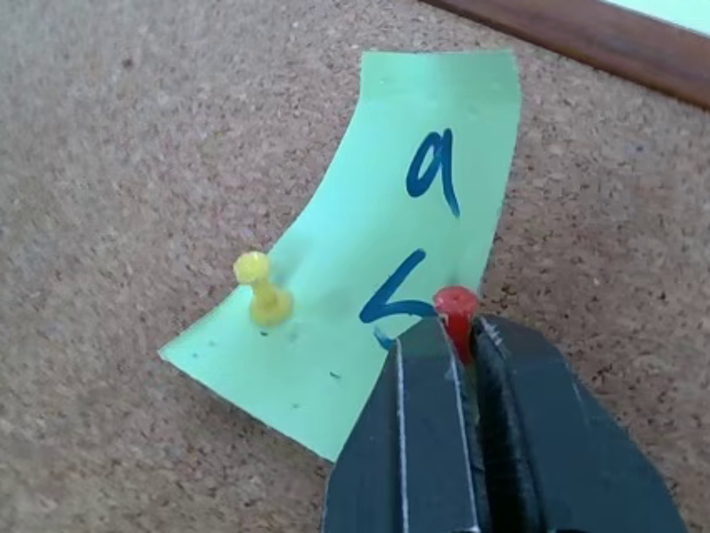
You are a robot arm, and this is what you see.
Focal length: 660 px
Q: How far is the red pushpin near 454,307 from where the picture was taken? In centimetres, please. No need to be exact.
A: 10 centimetres.
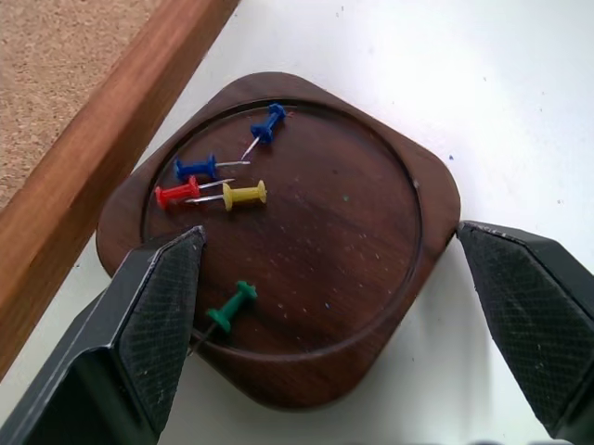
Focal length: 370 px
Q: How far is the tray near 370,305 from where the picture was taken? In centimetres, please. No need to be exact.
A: 10 centimetres.
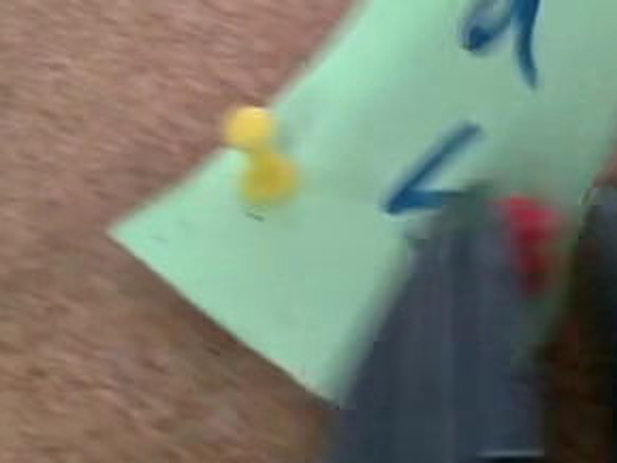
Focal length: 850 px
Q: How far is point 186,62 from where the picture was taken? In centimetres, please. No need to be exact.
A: 13 centimetres.
